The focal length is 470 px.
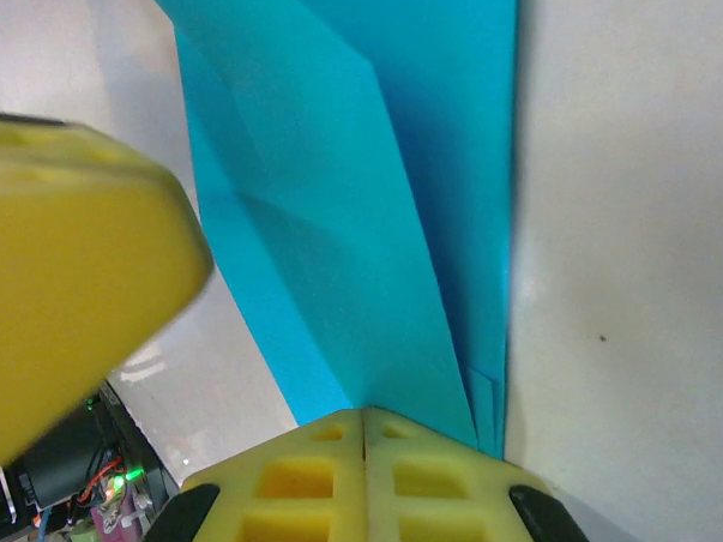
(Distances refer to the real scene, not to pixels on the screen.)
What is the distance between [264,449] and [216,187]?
6.5cm

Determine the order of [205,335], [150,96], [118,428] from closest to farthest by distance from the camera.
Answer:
[150,96] → [205,335] → [118,428]

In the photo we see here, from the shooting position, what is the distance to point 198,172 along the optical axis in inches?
4.61

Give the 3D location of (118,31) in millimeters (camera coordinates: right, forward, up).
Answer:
(-77, 146, 76)

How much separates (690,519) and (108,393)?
15.82 inches

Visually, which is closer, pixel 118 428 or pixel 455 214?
pixel 455 214

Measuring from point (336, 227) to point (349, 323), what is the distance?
0.019m

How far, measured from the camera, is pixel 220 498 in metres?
0.061

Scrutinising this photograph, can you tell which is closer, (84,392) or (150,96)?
(84,392)

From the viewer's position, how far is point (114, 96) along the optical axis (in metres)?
0.167

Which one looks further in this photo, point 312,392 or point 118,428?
point 118,428

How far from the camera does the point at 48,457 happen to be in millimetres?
331

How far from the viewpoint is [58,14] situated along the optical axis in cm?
19.6

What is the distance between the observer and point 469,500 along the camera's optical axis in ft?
0.200

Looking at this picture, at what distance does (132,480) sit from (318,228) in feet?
1.179

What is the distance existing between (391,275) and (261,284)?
0.156 feet

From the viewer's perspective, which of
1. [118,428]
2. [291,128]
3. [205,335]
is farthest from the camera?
[118,428]

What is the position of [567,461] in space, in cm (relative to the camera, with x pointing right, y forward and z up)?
(2.7, 6.2, -2.5)

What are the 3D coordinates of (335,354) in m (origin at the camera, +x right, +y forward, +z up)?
(-0.005, 0.096, -0.017)

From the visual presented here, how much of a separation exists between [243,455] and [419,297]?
0.119ft

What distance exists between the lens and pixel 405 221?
0.067m

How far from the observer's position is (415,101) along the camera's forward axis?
61 millimetres

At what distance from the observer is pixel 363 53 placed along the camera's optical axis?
0.212 feet
